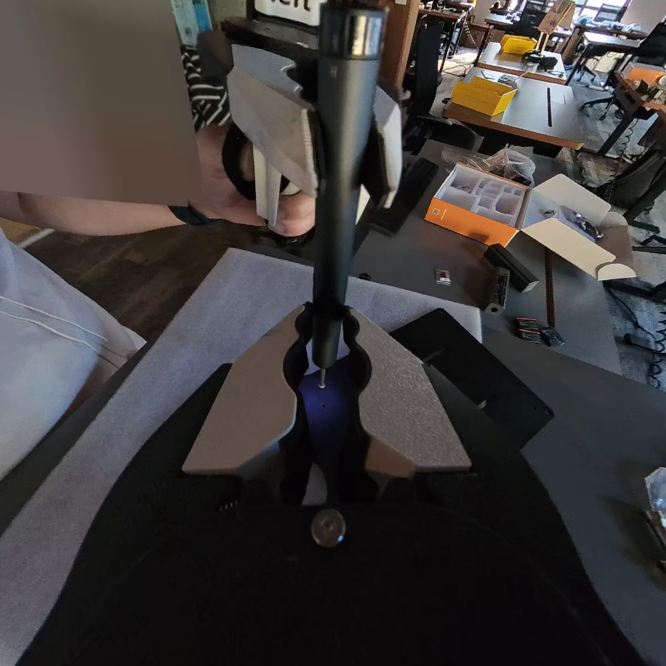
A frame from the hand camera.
Tell me the distance from the viewpoint to the table located at (576, 425).
A) 15.2 cm
B) 10.1 cm
C) 22.8 cm
=> C) 22.8 cm
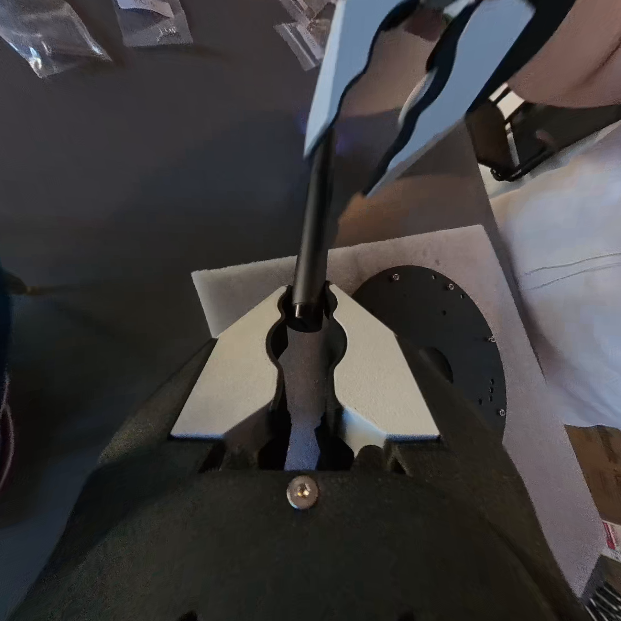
Tell me the distance from the viewpoint to the dark table located at (134, 202).
A) 24.8 cm
B) 13.3 cm
=> B) 13.3 cm
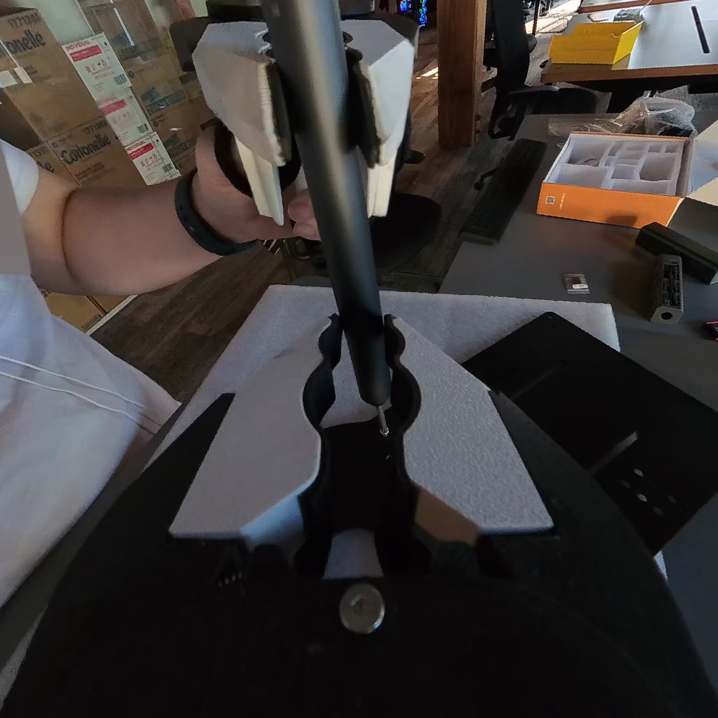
Tell me the distance from the viewpoint to the white foam sheet located at (476, 320).
A) 27.3 cm
B) 58.2 cm
C) 124.0 cm
=> A) 27.3 cm
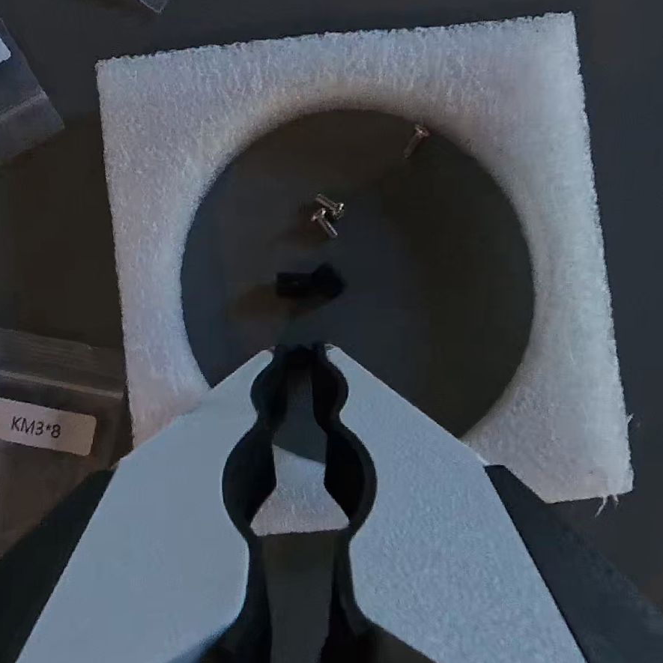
Tell me the distance from the viewpoint to pixel (196, 44).
A) 24.5 cm
B) 11.6 cm
C) 16.9 cm
D) 35.6 cm
=> C) 16.9 cm
